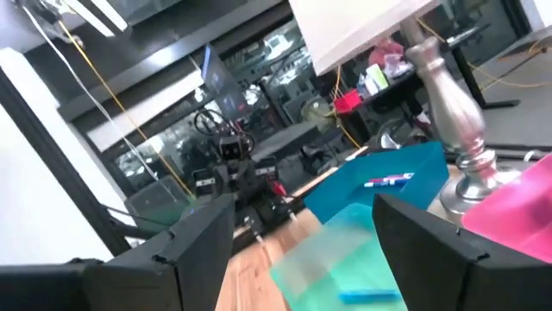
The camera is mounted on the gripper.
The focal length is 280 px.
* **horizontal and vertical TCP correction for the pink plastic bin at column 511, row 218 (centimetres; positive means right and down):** +24.7, +11.9
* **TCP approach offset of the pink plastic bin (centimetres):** 17.0
